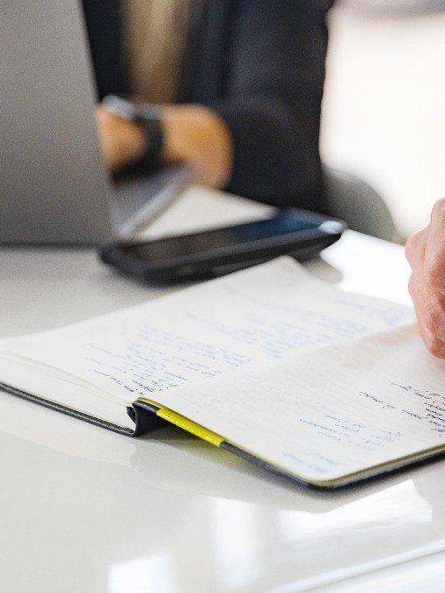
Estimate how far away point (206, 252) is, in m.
1.775
